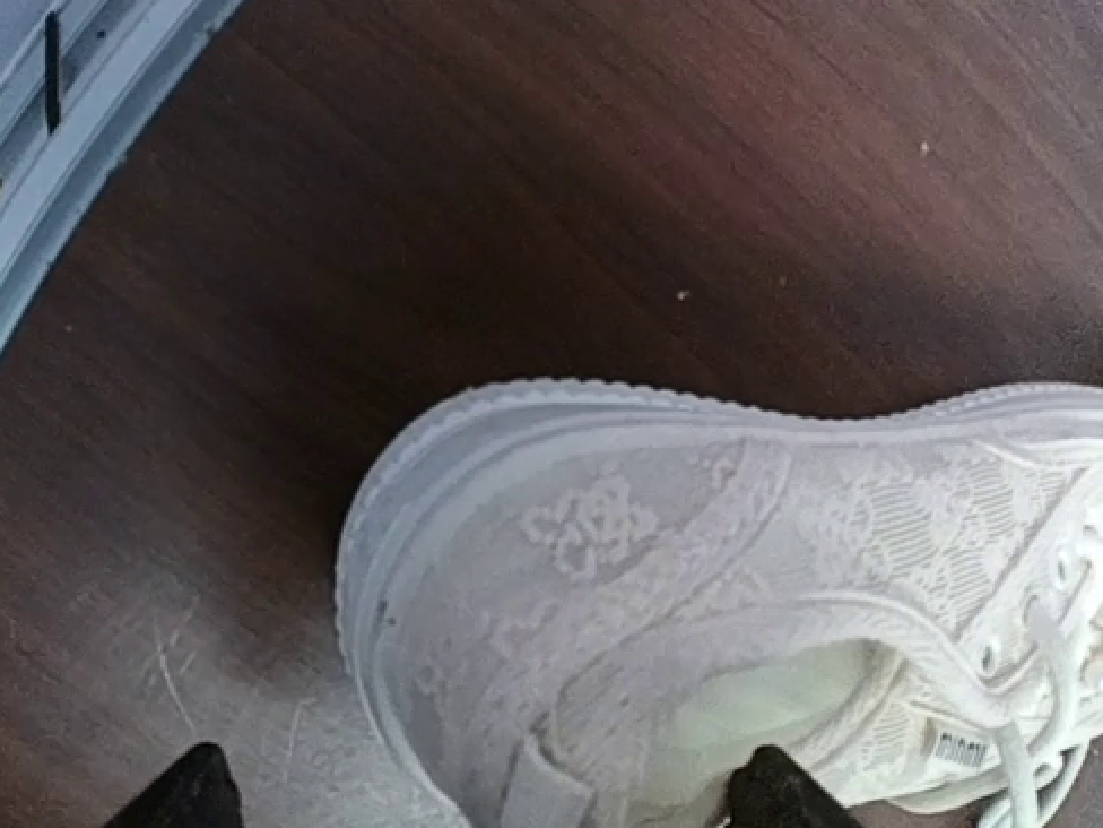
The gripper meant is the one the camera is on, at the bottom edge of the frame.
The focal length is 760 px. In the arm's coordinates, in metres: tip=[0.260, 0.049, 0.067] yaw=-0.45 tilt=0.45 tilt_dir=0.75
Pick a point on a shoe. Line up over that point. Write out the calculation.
Shoe: pixel (609, 591)
Going straight down, the gripper lands at: (484, 793)
Gap right in the image ≈ 0.013 m
Gap up in the image ≈ 0.031 m
Image right, in the arm's axes = (cos(yaw), sin(yaw)) = (cos(-0.45), sin(-0.45)) = (0.900, -0.435)
Image up, in the arm's axes = (-sin(yaw), cos(yaw)) = (0.435, 0.900)
Move = gap right · image right + gap up · image up = 0.013 · (0.900, -0.435) + 0.031 · (0.435, 0.900) = (0.025, 0.022) m
Target = tip + move = (0.260, 0.049) + (0.025, 0.022) = (0.285, 0.071) m
Distance to move = √(0.025² + 0.022²) = 0.033 m
Already lined up (within 0.02 m)? 0.033 ≥ 0.02, so no
